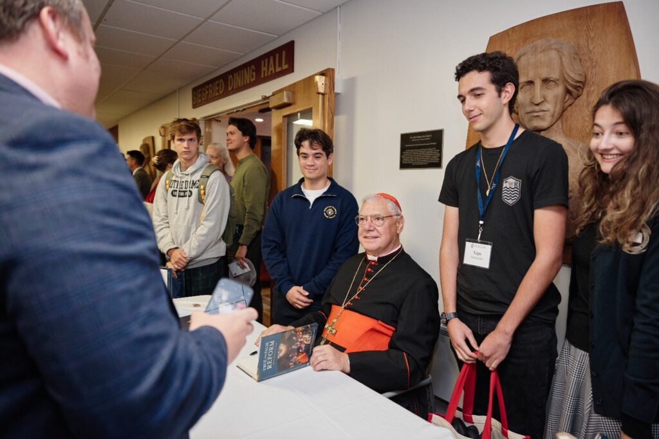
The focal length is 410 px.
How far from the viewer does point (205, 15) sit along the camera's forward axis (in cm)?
341

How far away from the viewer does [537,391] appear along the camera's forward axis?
1560mm

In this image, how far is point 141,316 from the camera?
1.54ft

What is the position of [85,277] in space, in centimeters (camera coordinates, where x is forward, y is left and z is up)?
(43, 26, -6)

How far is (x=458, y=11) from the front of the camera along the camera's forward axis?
2391 millimetres

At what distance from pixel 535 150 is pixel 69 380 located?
1600 millimetres

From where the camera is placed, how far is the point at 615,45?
1.72 m

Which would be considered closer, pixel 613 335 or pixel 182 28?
pixel 613 335

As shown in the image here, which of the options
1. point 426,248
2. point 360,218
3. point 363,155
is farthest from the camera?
point 363,155

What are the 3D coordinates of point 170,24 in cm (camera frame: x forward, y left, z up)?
(363, 140, 172)

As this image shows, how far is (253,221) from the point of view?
3574 millimetres

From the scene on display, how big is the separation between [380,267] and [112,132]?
9547mm

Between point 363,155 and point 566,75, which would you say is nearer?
point 566,75

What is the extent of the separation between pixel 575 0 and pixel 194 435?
7.51 ft

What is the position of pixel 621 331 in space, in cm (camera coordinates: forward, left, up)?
(126, -90, -34)

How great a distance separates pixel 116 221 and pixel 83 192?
0.15 feet

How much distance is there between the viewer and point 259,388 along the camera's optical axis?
1.26 meters

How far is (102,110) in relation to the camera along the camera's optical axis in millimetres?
7711

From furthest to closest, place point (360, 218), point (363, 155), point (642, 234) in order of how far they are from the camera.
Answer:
point (363, 155) > point (360, 218) > point (642, 234)

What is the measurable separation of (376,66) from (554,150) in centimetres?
172

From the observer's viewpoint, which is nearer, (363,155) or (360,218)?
(360,218)

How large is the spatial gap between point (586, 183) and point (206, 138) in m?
4.91

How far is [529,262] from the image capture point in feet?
5.14
